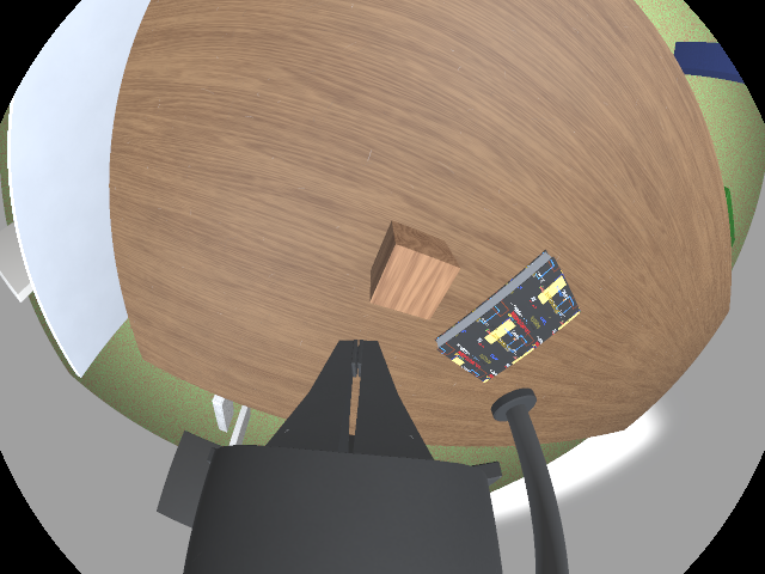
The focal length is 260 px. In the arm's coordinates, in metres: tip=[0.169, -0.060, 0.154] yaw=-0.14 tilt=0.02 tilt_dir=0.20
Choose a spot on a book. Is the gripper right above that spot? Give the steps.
Book: pixel (512, 321)
Going straight down, the gripper lands at: (367, 232)
Offset right in the picture ≈ 0.168 m
Offset up in the picture ≈ -0.097 m
Picture right, in the arm's axes = (cos(yaw), sin(yaw)) = (cos(-0.14), sin(-0.14)) = (0.990, -0.140)
Picture up, in the arm's axes = (-sin(yaw), cos(yaw)) = (0.140, 0.990)
Move = offset right × picture right + offset up × picture up = 0.168 × (0.990, -0.140) + (-0.097) × (0.140, 0.990) = (0.153, -0.120) m
New position = tip + move = (0.169, -0.060) + (0.153, -0.120) = (0.322, -0.180) m
Distance to move = √(0.153² + (-0.120)²) = 0.194 m
Lined up (within 0.02 m)? 0.194 ≥ 0.02, so no
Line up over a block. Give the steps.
Block: pixel (411, 272)
Going straight down, the gripper lands at: (367, 232)
Offset right in the picture ≈ 0.036 m
Offset up in the picture ≈ -0.010 m
Picture right, in the arm's axes = (cos(yaw), sin(yaw)) = (cos(-0.14), sin(-0.14)) = (0.990, -0.140)
Picture up, in the arm's axes = (-sin(yaw), cos(yaw)) = (0.140, 0.990)
Move = offset right × picture right + offset up × picture up = 0.036 × (0.990, -0.140) + (-0.010) × (0.140, 0.990) = (0.034, -0.015) m
New position = tip + move = (0.169, -0.060) + (0.034, -0.015) = (0.203, -0.075) m
Distance to move = √(0.034² + (-0.015)²) = 0.037 m
Lined up before the move (within 0.02 m)? 0.037 ≥ 0.02, so no
